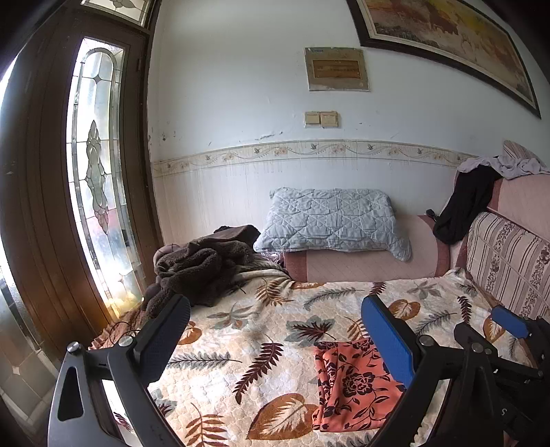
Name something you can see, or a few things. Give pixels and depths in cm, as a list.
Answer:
- cloth (351, 385): 33.6 cm

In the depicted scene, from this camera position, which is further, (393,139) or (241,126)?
(241,126)

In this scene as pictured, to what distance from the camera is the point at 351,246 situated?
759 millimetres

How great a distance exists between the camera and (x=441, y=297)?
0.593m

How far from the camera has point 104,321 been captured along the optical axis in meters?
0.734

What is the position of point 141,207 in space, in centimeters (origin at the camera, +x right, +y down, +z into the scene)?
(-78.9, -17.3, 106.7)

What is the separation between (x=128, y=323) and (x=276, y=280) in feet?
1.954

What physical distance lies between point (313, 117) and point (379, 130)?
1.146 ft

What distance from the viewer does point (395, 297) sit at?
661 mm

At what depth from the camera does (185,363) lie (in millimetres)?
446

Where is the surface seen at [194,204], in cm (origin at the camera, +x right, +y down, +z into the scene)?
(-49.0, -19.8, 122.4)

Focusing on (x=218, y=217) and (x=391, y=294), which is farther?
(x=218, y=217)

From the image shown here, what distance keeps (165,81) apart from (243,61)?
1.786 feet

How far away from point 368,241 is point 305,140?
23.43 inches

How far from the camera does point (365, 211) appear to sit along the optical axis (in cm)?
80.9

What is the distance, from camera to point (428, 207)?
0.946 m

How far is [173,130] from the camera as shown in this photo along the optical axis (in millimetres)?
1083

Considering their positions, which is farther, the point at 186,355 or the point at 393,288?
the point at 393,288
